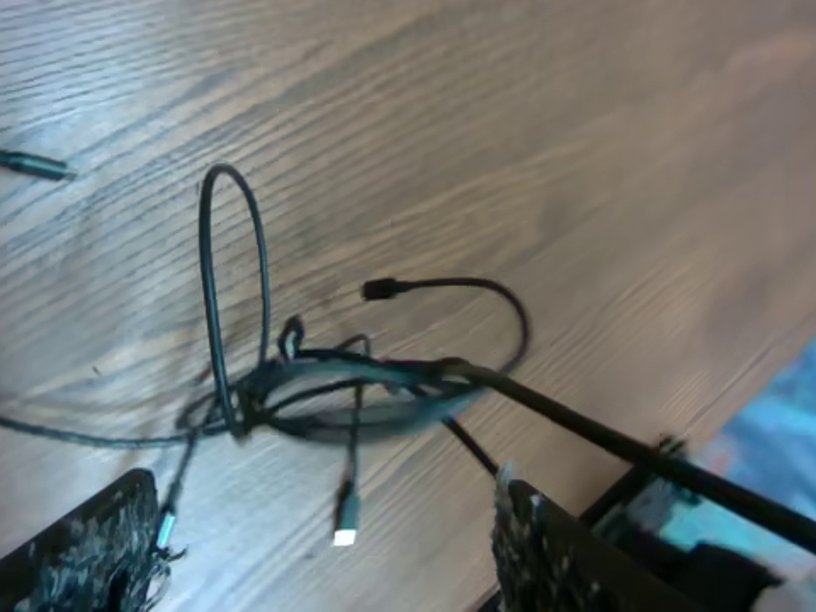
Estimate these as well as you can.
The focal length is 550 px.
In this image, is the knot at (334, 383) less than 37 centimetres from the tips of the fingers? yes
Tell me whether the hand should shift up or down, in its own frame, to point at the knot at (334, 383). down
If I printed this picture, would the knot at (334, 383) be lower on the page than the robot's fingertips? no
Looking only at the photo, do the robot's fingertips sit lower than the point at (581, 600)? no
